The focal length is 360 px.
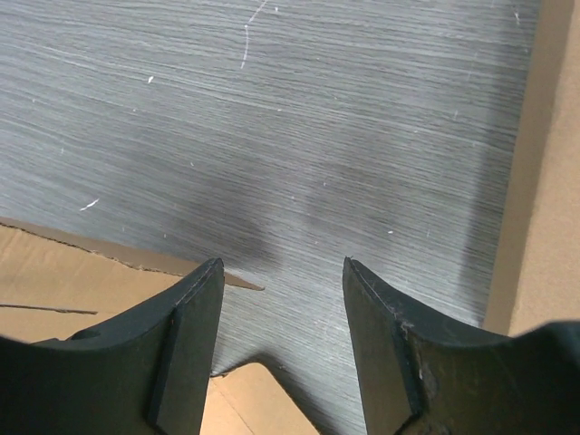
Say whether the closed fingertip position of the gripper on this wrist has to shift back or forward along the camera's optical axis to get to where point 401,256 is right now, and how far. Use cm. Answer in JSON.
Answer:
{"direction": "forward", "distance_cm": 8.0}

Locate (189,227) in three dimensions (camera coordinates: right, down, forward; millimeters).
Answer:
(-75, 4, 280)

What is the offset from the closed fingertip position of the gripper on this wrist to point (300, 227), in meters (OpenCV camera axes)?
(0.013, -0.014, 0.100)

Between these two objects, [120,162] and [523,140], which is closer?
[523,140]

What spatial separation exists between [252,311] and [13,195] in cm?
26.9

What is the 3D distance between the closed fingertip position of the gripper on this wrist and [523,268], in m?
0.107

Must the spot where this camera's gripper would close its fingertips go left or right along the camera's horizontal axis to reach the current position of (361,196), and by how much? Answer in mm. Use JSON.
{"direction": "right", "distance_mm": 52}

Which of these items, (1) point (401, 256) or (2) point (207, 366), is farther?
(1) point (401, 256)

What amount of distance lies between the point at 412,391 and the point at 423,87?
19.5 cm

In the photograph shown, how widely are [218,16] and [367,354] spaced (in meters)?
0.248

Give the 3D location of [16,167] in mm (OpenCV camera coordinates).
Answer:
(-258, -52, 338)

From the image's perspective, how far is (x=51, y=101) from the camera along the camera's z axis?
0.314m

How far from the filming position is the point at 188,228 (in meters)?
0.280

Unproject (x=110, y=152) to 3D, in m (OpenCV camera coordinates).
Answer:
(-0.148, -0.058, 0.298)

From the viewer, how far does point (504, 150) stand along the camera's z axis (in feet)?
0.670

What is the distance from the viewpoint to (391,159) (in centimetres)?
22.5

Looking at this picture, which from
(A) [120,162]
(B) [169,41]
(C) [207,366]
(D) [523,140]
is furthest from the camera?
(A) [120,162]

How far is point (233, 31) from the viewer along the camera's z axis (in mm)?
251

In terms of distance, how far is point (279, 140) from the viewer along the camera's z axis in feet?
0.814

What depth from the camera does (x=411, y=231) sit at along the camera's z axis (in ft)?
0.741

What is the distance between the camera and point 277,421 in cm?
27.1

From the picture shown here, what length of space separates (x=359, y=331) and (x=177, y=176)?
0.208m

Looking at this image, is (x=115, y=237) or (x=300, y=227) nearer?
(x=300, y=227)

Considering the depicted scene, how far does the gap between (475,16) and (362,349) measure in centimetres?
20.0

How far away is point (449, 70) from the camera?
209mm

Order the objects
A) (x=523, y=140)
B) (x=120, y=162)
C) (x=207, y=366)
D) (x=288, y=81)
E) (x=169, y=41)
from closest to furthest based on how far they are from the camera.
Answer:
(x=207, y=366)
(x=523, y=140)
(x=288, y=81)
(x=169, y=41)
(x=120, y=162)

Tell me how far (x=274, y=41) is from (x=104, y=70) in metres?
0.150
